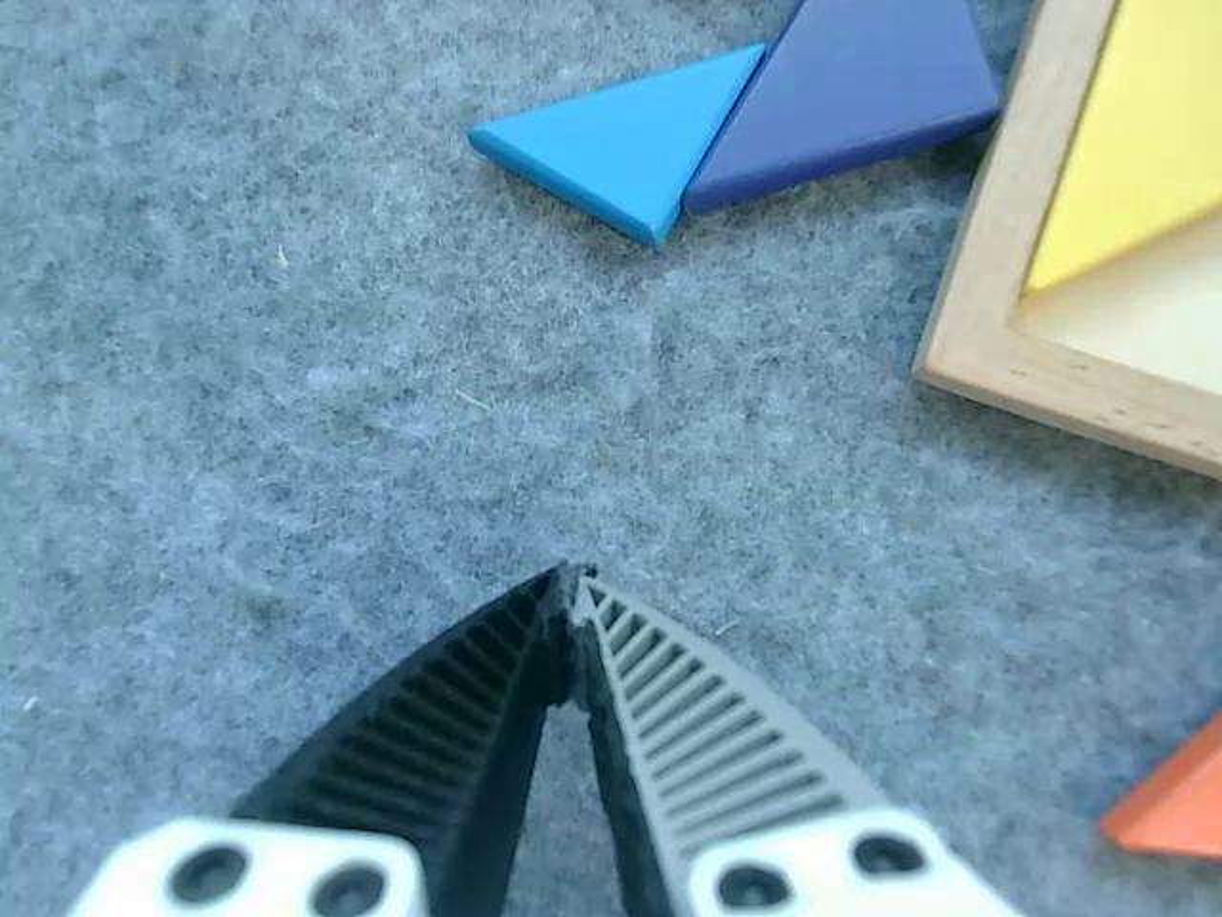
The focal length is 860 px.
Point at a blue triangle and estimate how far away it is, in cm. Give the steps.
Position in the image: (623, 146)
Edges: (615, 86), (660, 242)
Size in pixels = √((660 − 615)² + (242 − 86)²) = 162 px
Actual size ≈ 2.4 cm
Distance = focal length × actual size ÷ size in pixels = 860 × 2.4 ÷ 162 = 12.7 cm
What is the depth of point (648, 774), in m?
0.086
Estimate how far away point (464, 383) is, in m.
0.137
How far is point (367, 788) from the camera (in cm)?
8.6
